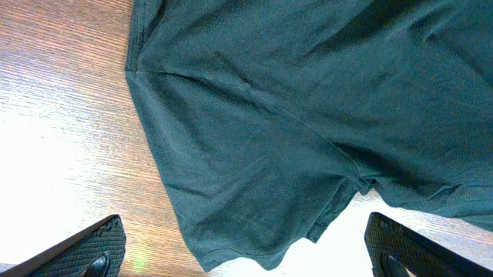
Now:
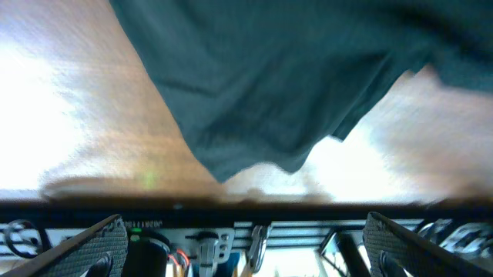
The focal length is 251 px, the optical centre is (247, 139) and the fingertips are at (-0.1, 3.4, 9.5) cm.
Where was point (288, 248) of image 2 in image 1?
out of view
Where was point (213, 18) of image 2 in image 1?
[216, 146]
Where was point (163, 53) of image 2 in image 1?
[176, 165]
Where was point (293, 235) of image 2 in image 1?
out of view
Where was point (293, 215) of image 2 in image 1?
out of view
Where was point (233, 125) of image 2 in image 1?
[222, 222]
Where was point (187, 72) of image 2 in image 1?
[191, 179]
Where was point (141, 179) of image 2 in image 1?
[136, 263]
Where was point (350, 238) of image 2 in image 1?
out of view
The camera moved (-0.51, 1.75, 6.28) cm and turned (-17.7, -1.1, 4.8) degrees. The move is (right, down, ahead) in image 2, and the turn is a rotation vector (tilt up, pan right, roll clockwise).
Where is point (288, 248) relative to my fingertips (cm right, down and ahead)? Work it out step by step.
Same point in image 1: out of view, so can't triangulate
Estimated depth ≈ 31.7 cm
Right of the camera ≈ 5.2 cm
Down from the camera ≈ 14.0 cm
Offset = (right, down, depth) - fingertips = (5.2, 14.0, 31.7) - (-0.1, 3.4, 9.5) = (5.3, 10.6, 22.2) cm
Between the fingers? no
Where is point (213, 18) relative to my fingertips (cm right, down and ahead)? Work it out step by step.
Same point in image 1: (216, 146)
Lens distortion: small
Without the rotation = (216, 146) rotated by (17.7, 1.1, -4.8) degrees = (217, 69)
Shift in y = 69 - 18 = 51 px
Pixels from centre = 69 - 139 = -70 px
Depth = (focal length * move down - pixels from centre * move ahead) / shift = (251 * 1.75 - (-70) * 6.28) / 51 = (439.25 - (-439.6)) / 51 = 878.85 / 51 = 17.2 cm
Right of the camera = (x - centre x) * depth / focal length = (213 - 247) * 17.2 / 251 = -2.3 cm
Down from the camera = (y - centre y) * depth / focal length = (18 - 139) * 17.2 / 251 = -8.3 cm
Offset = (right, down, depth) - fingertips = (-2.3, -8.3, 17.2) - (-0.1, 3.4, 9.5) = (-2.2, -11.7, 7.7) cm
Between the fingers? no
